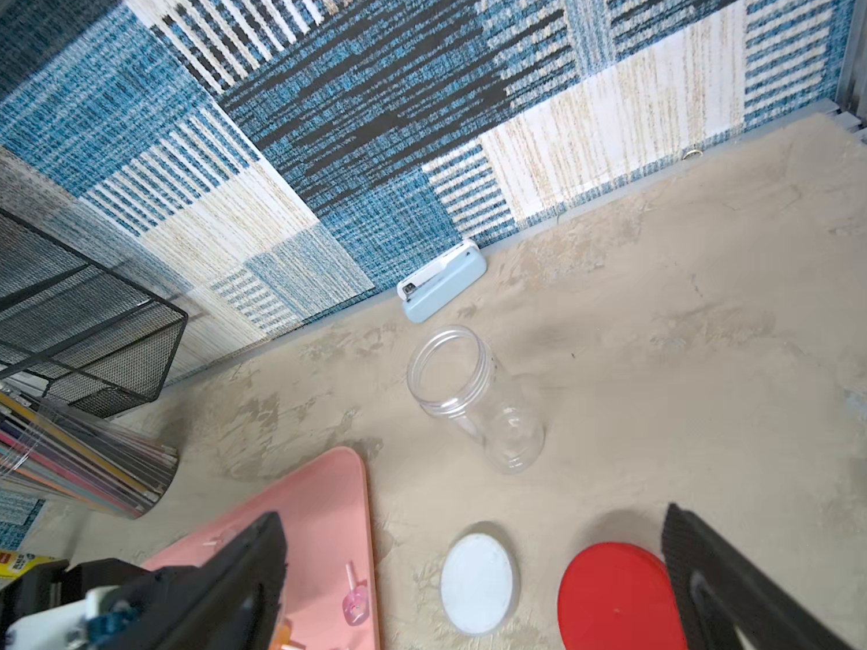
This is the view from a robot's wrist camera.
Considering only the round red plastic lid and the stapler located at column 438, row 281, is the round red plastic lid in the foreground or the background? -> the foreground
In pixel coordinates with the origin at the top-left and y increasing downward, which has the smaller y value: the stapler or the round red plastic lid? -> the stapler
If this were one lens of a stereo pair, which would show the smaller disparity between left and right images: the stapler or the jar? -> the stapler
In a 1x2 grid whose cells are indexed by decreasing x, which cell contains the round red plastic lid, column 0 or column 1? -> column 0
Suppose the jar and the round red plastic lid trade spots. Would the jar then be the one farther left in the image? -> no
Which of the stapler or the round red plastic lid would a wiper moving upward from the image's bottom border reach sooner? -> the round red plastic lid
